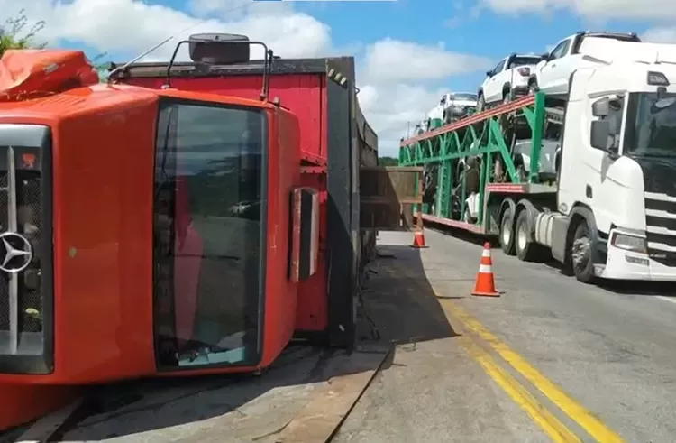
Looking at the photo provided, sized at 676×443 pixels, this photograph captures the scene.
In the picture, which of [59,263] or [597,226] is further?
[597,226]

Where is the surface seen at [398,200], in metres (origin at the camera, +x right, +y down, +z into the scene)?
(0.55, -0.19, 7.02)

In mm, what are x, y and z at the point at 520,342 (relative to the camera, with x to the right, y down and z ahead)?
(1746, 1155, 7438)

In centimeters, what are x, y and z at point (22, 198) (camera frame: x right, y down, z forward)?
(-167, -12, 412)

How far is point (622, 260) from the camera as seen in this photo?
11211 mm

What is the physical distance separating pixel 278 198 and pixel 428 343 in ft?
8.82

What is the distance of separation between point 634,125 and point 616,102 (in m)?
0.46

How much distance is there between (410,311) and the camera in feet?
29.0

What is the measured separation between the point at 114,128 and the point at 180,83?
2.27 meters

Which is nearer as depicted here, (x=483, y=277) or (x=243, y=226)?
(x=243, y=226)

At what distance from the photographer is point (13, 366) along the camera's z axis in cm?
418

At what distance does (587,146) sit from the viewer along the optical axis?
40.8 feet

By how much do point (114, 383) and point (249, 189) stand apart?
159cm

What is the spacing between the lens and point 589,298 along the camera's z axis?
10766mm

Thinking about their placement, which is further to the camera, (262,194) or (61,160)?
(262,194)

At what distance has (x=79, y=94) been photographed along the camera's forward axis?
467 cm

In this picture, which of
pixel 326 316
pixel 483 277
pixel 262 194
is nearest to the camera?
pixel 262 194

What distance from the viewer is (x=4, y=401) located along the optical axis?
4.34 metres

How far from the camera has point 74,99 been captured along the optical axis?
14.8ft

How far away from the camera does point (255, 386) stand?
532 centimetres

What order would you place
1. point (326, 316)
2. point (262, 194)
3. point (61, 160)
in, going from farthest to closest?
point (326, 316)
point (262, 194)
point (61, 160)

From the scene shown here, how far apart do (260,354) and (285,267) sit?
0.67 meters

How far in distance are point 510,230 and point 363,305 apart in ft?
28.3
